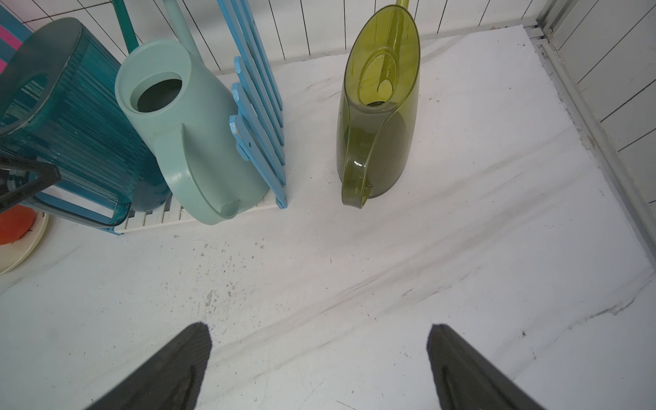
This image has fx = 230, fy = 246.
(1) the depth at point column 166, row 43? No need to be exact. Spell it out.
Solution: twenty-three centimetres
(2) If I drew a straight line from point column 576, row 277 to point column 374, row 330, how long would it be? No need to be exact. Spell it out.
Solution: twenty-four centimetres
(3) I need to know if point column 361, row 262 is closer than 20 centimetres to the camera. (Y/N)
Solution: N
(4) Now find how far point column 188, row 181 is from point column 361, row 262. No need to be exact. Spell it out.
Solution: twenty-two centimetres
